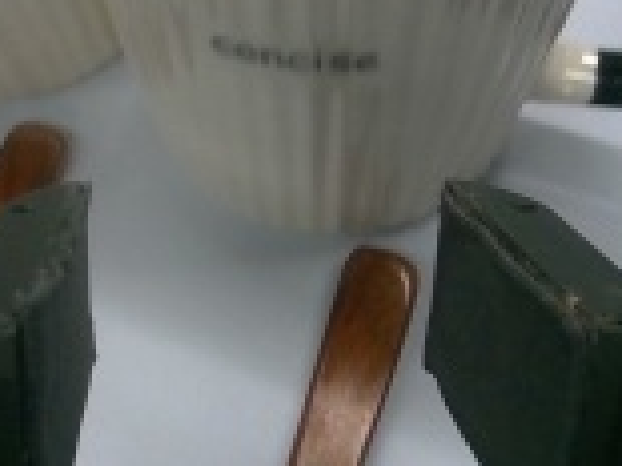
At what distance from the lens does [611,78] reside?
0.178 m

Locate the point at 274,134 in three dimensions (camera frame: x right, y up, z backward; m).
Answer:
(-0.006, 0.017, -0.146)

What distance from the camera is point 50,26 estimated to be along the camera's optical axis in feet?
0.583

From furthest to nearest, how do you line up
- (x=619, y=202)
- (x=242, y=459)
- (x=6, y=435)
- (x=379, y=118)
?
(x=619, y=202) → (x=242, y=459) → (x=379, y=118) → (x=6, y=435)

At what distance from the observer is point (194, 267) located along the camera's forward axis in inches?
7.53

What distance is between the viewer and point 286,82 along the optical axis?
5.10 inches

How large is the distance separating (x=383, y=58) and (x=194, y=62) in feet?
0.097

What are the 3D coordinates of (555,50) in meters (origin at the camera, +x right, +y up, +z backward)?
(0.048, 0.036, -0.179)

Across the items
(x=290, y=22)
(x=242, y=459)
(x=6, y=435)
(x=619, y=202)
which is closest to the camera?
(x=6, y=435)

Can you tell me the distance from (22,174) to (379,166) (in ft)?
0.280

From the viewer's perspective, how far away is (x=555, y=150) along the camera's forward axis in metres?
0.202

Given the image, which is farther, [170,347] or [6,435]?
[170,347]

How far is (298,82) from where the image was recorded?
0.424ft

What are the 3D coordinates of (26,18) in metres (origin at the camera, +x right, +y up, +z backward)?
(-0.059, 0.044, -0.172)

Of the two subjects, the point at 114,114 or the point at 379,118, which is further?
the point at 114,114

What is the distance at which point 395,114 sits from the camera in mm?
140

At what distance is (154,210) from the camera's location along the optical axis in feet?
0.643

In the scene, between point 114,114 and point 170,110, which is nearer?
point 170,110

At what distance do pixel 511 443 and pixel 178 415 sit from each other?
106 millimetres

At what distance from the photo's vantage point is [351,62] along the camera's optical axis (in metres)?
0.124

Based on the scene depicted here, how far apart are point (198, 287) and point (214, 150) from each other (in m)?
0.040

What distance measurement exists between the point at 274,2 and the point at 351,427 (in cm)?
9.5
